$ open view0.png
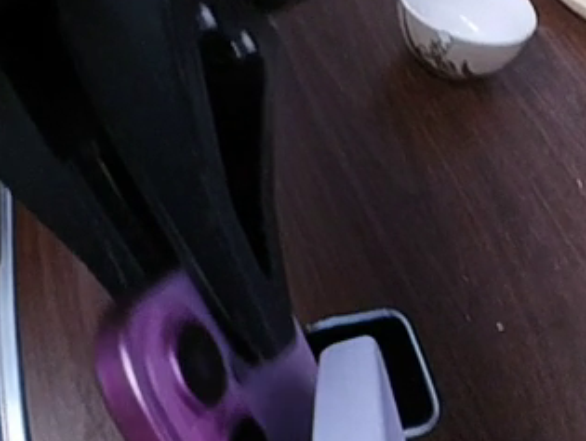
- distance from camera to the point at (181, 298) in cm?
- ~10.0 centimetres
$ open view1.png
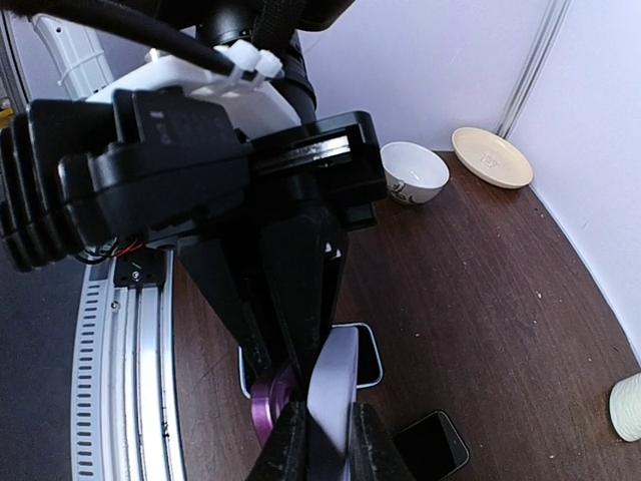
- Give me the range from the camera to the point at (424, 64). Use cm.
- ~57.4 centimetres
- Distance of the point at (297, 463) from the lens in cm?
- ~6.5 centimetres
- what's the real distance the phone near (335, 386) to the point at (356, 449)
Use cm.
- ~2.0 centimetres
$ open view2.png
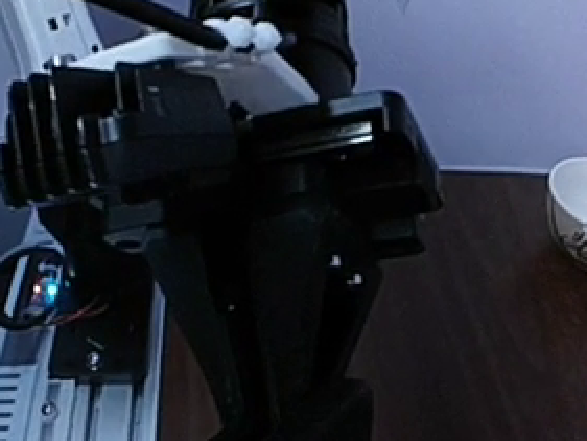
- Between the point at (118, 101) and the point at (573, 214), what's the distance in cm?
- ~47.7 centimetres
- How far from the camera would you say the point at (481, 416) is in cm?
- ~45.6 centimetres
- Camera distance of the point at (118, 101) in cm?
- ~13.3 centimetres
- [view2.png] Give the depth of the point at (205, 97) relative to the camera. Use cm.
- ~15.2 centimetres
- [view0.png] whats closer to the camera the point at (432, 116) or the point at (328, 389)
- The point at (328, 389)
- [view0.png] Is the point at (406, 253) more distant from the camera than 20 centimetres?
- Yes
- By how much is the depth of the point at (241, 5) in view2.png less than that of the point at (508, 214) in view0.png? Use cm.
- 20.6 centimetres
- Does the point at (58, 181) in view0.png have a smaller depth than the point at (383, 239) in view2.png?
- Yes
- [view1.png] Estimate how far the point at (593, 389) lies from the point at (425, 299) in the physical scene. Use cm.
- ~31.2 centimetres
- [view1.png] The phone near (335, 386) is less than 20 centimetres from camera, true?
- Yes
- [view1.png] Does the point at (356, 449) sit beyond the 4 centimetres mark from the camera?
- Yes
